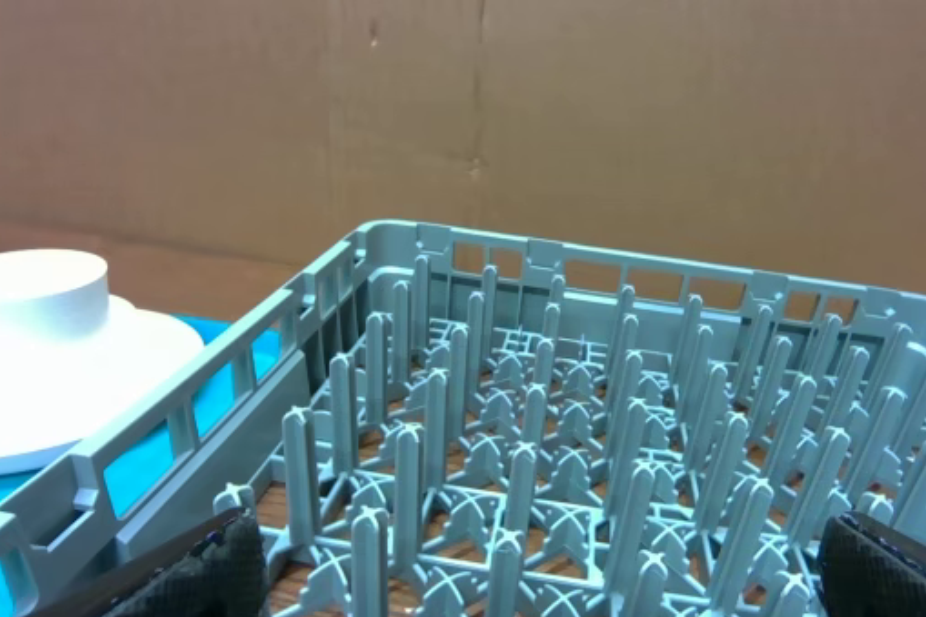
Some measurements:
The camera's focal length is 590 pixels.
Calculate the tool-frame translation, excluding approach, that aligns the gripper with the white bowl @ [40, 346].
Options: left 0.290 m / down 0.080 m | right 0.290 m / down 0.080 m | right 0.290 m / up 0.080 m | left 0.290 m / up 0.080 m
left 0.290 m / down 0.080 m
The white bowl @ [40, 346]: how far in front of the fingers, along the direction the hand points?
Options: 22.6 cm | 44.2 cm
22.6 cm
